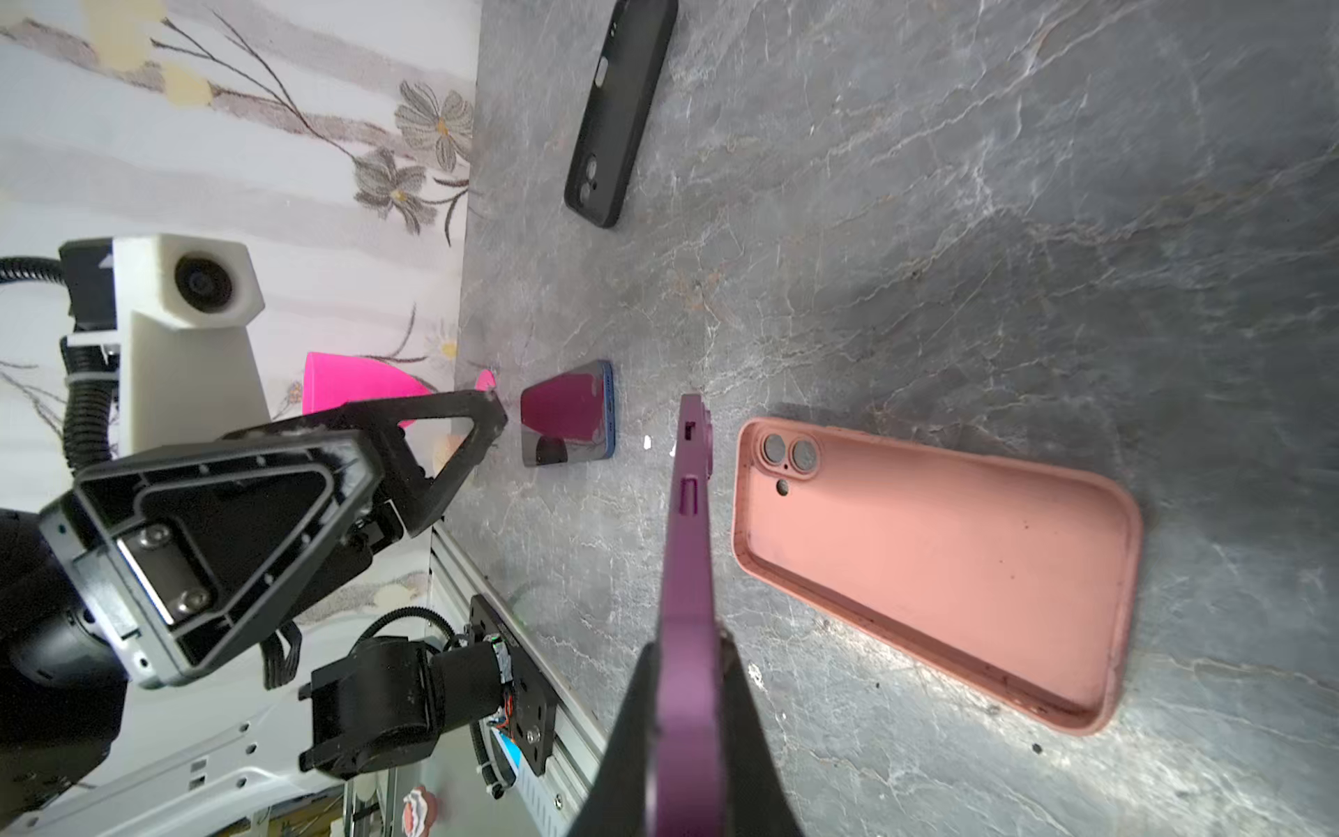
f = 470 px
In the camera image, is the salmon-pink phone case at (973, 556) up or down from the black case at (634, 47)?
down
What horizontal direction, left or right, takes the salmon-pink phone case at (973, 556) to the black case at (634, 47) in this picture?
left
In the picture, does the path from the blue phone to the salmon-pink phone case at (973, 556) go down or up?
down
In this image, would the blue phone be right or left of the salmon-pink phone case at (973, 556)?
left
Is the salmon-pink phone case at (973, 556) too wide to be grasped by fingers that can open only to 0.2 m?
Nope
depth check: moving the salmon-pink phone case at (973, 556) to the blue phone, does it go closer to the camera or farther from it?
farther
